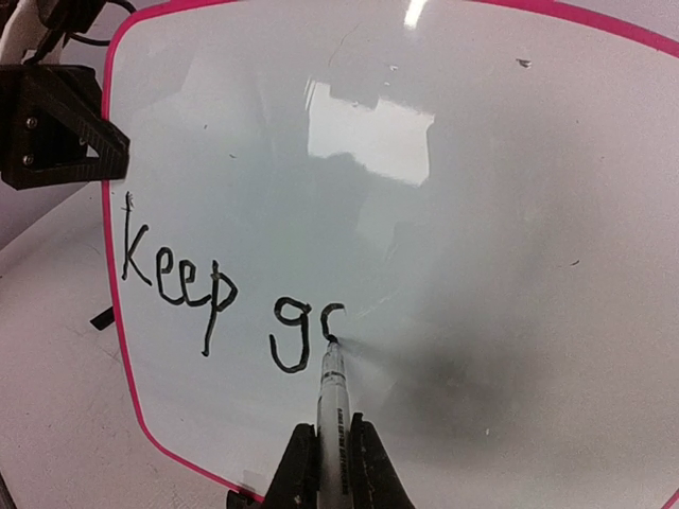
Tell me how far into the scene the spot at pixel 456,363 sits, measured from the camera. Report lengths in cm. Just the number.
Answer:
13.1
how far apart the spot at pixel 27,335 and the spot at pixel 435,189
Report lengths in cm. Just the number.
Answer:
45.9
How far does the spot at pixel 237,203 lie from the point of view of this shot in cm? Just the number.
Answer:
14.2
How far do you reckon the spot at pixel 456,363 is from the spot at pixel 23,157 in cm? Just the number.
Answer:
23.3
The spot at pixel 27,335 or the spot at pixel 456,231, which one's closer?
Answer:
spot at pixel 456,231
